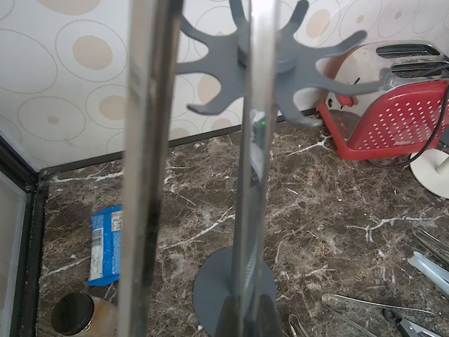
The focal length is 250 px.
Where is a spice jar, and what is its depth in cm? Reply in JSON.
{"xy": [83, 316], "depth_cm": 30.4}
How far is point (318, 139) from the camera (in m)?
0.640
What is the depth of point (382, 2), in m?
0.563
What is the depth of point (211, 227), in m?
0.487
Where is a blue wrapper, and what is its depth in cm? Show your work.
Pixel: (108, 218)
Opposite edges: (103, 285), (106, 208)
Span in the image = sqrt((106 - 103)**2 + (285 - 208)**2) = 77 px
Physical span ~ 12.9 cm
Depth = focal length * physical span / span in the image = 250 * 12.9 / 77 = 41.9 cm
